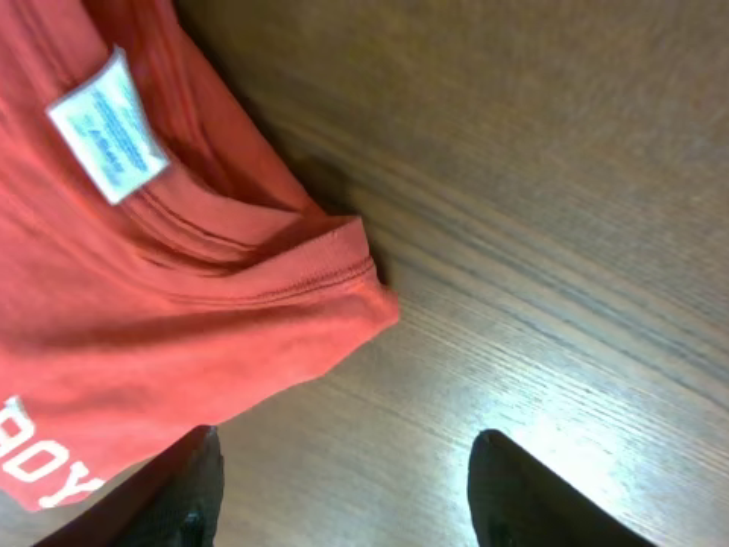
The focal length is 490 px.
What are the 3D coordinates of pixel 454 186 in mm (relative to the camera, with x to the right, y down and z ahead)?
(36, -35, 197)

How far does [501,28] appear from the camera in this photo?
178 millimetres

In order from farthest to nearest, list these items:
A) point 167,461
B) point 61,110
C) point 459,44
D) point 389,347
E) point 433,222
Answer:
1. point 389,347
2. point 433,222
3. point 459,44
4. point 61,110
5. point 167,461

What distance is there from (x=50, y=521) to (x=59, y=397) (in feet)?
0.441

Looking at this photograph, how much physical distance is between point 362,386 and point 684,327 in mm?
138

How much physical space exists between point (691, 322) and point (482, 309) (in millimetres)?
84

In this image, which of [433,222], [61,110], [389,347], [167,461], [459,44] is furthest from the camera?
[389,347]

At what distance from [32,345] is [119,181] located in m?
0.091

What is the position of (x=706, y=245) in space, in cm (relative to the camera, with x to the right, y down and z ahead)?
(13.3, -1.1, 19.5)

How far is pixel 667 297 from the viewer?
0.665ft

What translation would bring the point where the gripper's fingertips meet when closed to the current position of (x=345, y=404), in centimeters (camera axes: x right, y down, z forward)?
(-0.5, 2.8, 14.1)

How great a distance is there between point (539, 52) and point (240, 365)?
165 millimetres

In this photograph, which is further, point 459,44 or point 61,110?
point 459,44

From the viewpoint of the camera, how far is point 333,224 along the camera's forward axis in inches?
7.20

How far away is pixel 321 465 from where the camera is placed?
24.9cm

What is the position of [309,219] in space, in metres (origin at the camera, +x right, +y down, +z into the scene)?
(-0.021, -0.020, 0.182)

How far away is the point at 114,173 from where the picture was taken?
0.507 ft

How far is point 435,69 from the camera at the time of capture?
0.184 metres

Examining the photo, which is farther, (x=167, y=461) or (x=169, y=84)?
(x=169, y=84)

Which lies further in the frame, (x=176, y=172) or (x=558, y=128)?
(x=558, y=128)

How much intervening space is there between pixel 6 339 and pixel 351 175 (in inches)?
6.13

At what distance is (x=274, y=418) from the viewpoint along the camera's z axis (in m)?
0.243

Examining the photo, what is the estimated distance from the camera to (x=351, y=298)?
0.623 feet

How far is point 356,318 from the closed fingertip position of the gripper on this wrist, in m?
0.099

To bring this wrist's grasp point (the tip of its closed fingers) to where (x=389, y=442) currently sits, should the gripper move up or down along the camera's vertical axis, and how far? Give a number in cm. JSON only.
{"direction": "down", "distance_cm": 4.8}

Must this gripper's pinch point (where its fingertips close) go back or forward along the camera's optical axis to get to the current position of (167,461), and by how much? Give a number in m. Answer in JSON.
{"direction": "back", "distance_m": 0.020}

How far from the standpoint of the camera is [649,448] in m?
0.226
